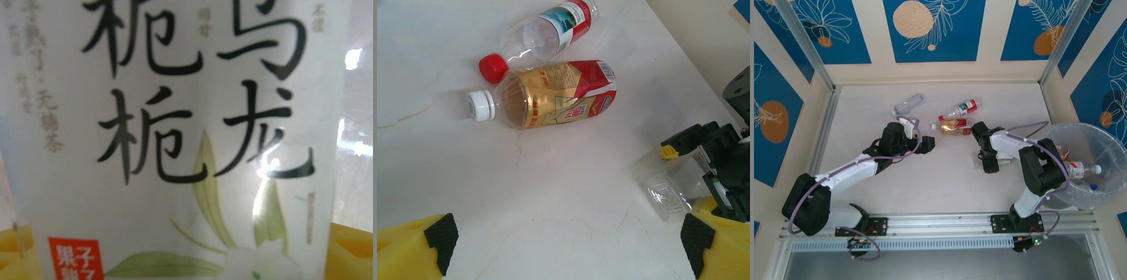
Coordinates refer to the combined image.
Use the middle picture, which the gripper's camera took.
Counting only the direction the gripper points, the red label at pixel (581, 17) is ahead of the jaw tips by 30.7 centimetres.
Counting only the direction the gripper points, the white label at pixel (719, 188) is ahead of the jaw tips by 14.1 centimetres.
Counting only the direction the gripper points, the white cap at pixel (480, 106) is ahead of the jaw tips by 13.9 centimetres.
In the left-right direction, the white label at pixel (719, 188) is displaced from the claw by 17.5 centimetres right.
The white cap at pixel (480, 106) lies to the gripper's left.
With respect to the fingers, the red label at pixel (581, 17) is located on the right.
